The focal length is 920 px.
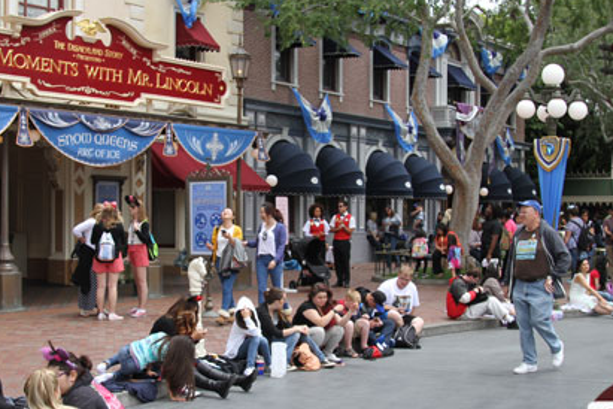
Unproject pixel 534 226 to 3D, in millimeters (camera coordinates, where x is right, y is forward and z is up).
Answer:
(2549, 10396, -243)

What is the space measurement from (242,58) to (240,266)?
412 cm

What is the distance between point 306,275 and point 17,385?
10.6m

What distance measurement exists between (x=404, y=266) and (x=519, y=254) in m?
2.88

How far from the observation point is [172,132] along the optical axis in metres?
17.0

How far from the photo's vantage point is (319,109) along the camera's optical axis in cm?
2740

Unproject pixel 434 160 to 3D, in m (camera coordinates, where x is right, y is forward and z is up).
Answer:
(4.80, 34.76, 1.65)

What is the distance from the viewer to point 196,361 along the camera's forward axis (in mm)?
9266

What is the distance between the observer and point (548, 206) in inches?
602

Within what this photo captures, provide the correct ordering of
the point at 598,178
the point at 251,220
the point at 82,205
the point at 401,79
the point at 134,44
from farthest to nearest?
the point at 598,178
the point at 401,79
the point at 251,220
the point at 82,205
the point at 134,44

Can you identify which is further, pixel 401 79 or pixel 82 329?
pixel 401 79

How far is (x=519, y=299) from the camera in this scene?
10.4m

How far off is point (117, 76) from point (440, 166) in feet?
67.3

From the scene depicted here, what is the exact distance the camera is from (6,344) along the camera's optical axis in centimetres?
1125

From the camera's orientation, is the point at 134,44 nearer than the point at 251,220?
Yes

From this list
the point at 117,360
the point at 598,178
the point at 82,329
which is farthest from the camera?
the point at 598,178

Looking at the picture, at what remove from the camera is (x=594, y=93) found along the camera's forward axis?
37.2 metres

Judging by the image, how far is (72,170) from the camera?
19850mm

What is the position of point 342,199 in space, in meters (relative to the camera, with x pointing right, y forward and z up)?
(1.13, 29.16, 0.16)

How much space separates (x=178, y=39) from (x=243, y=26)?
10.1 ft

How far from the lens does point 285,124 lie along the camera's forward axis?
26.8 m

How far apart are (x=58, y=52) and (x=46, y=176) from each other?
17.9 ft

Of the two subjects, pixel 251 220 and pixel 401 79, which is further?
pixel 401 79
